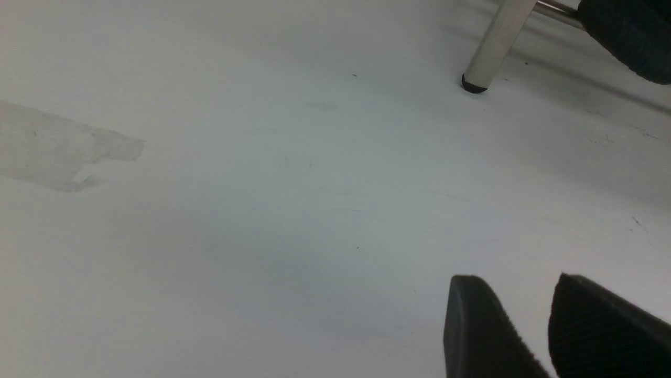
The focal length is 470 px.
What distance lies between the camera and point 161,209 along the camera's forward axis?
249mm

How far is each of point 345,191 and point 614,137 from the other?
278 millimetres

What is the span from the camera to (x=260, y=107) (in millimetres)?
322

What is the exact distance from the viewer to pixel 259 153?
0.964ft

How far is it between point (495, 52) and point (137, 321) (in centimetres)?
31.9

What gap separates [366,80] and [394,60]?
4.6 cm

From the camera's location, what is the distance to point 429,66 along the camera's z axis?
41.6 cm

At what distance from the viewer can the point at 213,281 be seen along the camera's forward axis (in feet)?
0.76

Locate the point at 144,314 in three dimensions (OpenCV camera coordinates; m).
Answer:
(-0.086, 0.053, 0.210)

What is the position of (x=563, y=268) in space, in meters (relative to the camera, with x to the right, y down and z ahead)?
(0.142, 0.046, 0.299)

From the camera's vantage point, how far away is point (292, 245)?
0.26m

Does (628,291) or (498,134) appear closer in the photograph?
(628,291)

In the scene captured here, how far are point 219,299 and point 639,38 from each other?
31.5 centimetres

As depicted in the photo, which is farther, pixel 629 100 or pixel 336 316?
pixel 629 100

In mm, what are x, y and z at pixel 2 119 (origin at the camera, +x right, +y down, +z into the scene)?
(-183, -41, 259)

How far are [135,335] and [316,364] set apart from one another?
0.262ft

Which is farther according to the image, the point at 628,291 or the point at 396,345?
the point at 628,291

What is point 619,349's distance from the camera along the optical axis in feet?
0.30

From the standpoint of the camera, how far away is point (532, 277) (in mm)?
287

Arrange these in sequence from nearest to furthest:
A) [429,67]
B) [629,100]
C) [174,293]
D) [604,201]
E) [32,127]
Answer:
[174,293] → [32,127] → [604,201] → [429,67] → [629,100]

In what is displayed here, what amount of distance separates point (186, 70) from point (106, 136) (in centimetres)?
8.2

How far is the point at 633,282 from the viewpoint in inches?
12.07

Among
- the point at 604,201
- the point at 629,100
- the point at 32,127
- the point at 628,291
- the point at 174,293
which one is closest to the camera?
the point at 174,293
